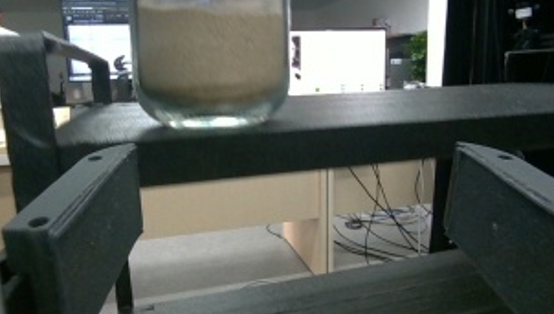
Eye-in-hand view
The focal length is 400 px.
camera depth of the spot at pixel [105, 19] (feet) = 11.0
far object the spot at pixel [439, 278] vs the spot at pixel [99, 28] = spot at pixel [99, 28]
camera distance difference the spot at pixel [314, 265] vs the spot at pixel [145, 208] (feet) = 1.0
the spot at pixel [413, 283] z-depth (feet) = 1.1
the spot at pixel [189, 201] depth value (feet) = 4.4
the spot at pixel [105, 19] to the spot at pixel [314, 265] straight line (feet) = 9.6
